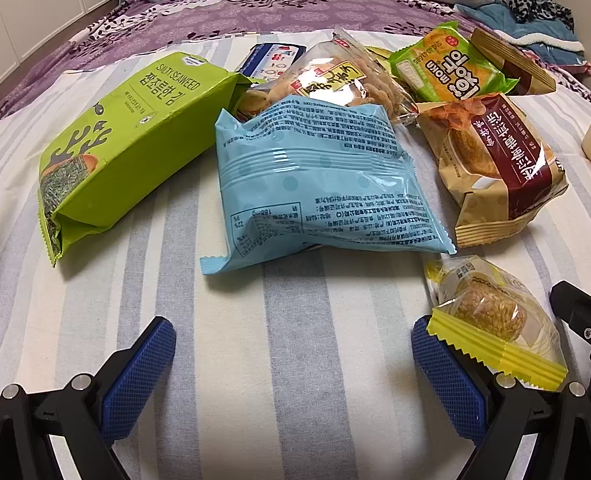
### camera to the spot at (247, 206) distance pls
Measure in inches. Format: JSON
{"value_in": 4}

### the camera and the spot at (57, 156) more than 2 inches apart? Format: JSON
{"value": true}

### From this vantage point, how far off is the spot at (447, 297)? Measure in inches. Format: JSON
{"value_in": 4}

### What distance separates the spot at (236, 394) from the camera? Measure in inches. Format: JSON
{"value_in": 4}

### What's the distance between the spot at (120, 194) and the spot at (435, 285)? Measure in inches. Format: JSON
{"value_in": 6}

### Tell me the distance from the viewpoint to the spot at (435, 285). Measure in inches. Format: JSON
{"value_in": 5}

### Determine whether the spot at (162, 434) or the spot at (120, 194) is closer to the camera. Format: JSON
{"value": "spot at (162, 434)"}

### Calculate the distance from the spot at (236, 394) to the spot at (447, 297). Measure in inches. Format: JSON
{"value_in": 3}

